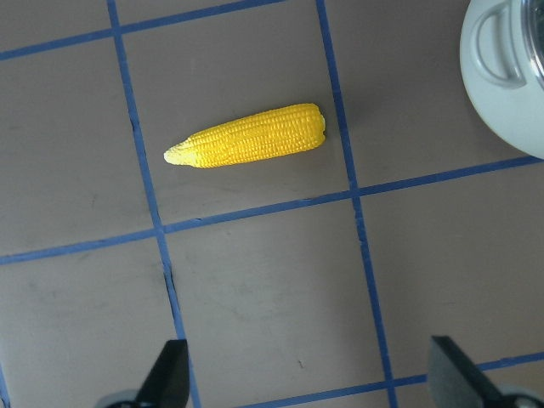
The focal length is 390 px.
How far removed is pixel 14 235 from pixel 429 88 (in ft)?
1.728

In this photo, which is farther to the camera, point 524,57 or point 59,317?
point 59,317

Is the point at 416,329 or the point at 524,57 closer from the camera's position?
the point at 524,57

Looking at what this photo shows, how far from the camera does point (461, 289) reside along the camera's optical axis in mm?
470

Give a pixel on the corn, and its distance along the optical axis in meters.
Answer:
(246, 136), 0.421 meters

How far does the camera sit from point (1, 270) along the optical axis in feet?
1.586

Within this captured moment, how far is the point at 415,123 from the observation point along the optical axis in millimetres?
458

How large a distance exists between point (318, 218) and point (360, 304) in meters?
0.117

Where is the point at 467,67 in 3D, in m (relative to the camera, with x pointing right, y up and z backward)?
(0.198, 0.140, -0.404)

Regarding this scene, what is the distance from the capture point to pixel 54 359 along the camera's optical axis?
490mm

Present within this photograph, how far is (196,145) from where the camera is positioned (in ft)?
1.411

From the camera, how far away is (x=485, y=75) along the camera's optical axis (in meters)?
0.334

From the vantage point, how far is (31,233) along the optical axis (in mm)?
479

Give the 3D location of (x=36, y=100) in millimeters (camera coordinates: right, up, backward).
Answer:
(-285, 122, -467)

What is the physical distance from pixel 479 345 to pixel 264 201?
1.029ft

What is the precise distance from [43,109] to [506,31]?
49.3 centimetres

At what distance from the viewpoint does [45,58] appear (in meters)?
0.463
